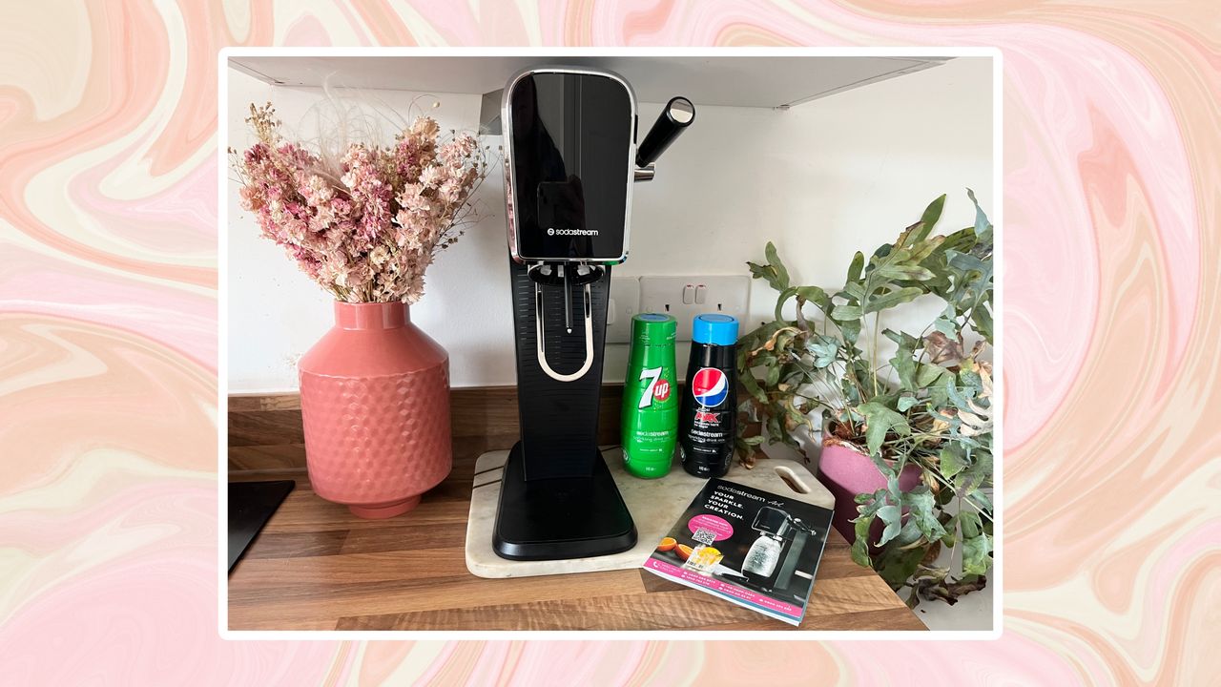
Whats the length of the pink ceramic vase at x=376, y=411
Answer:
I'd put the pink ceramic vase at x=376, y=411 at 20.3 centimeters.
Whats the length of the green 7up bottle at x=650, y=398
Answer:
I'd put the green 7up bottle at x=650, y=398 at 17.7 centimeters.
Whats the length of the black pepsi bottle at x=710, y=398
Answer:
I'd put the black pepsi bottle at x=710, y=398 at 17.6 centimeters.
